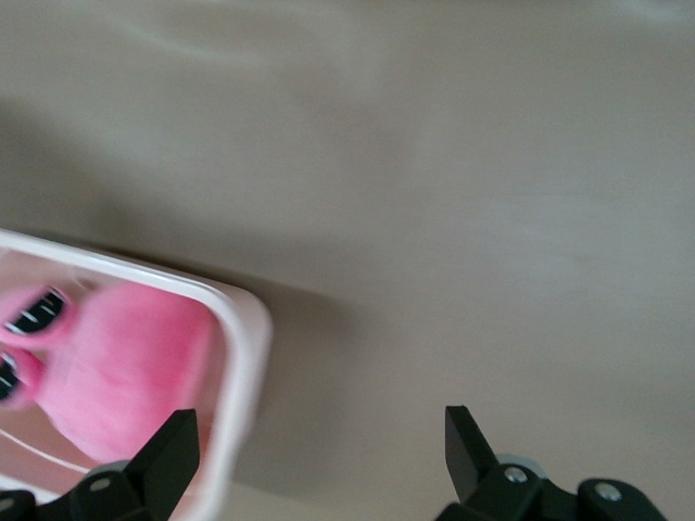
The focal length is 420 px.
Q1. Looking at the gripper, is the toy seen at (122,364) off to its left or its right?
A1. Left, no doubt.

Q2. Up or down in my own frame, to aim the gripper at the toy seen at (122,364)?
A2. Move the gripper down.

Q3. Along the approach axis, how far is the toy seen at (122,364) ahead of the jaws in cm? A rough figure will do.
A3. Still 23 cm.

